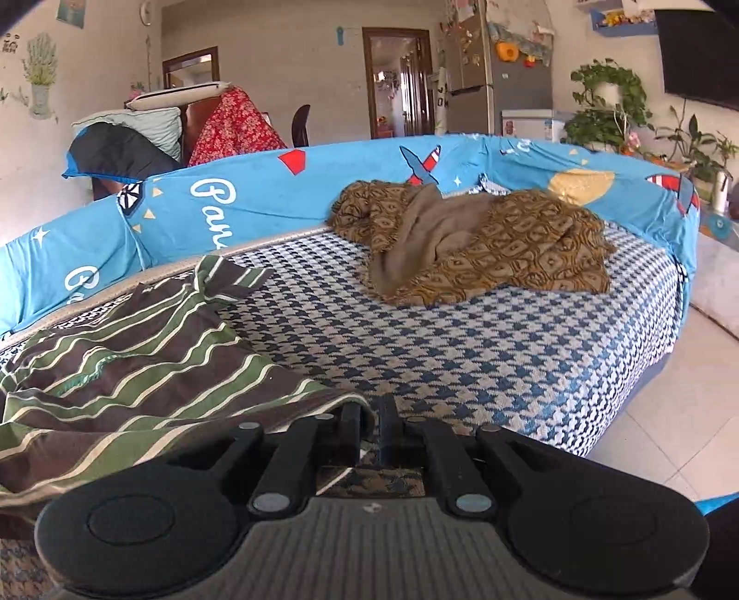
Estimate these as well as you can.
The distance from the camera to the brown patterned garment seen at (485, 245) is 44.8 cm.
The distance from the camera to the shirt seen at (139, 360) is 30.4 cm.
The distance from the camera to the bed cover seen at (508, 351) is 29.9 cm.
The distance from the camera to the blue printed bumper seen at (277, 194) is 61.3 cm.
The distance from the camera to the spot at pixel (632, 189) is 53.5 cm.
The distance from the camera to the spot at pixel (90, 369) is 28.8 cm.
